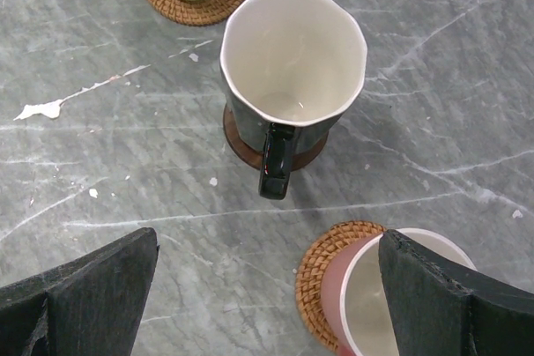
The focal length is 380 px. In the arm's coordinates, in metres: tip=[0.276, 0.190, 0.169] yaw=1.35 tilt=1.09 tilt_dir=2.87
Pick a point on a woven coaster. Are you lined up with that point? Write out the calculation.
Woven coaster: pixel (348, 232)
Going straight down, the gripper lands at: (255, 257)
Offset right in the picture: about 0.075 m
Offset up in the picture: about 0.021 m
Picture right, in the arm's axes = (cos(yaw), sin(yaw)) = (cos(1.35), sin(1.35)) = (0.219, 0.976)
Picture up, in the arm's axes = (-sin(yaw), cos(yaw)) = (-0.976, 0.219)
Move = offset right * picture right + offset up * picture up = 0.075 * (0.219, 0.976) + 0.021 * (-0.976, 0.219) = (-0.004, 0.078) m
New position = tip + move = (0.276, 0.190) + (-0.004, 0.078) = (0.272, 0.268) m
Length of the move = sqrt((-0.004)^2 + 0.078^2) = 0.078 m
Lined up (within 0.02 m)? 0.078 >= 0.02, so no
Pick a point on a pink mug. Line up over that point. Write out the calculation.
Pink mug: pixel (367, 305)
Going straight down, the gripper lands at: (255, 257)
Offset right in the picture: about 0.091 m
Offset up in the picture: about -0.038 m
Picture right, in the arm's axes = (cos(yaw), sin(yaw)) = (cos(1.35), sin(1.35)) = (0.219, 0.976)
Picture up, in the arm's axes = (-sin(yaw), cos(yaw)) = (-0.976, 0.219)
Move = offset right * picture right + offset up * picture up = 0.091 * (0.219, 0.976) + (-0.038) * (-0.976, 0.219) = (0.057, 0.080) m
New position = tip + move = (0.276, 0.190) + (0.057, 0.080) = (0.333, 0.270) m
Length of the move = sqrt(0.057^2 + 0.080^2) = 0.098 m
Already lined up (within 0.02 m)? 0.098 >= 0.02, so no
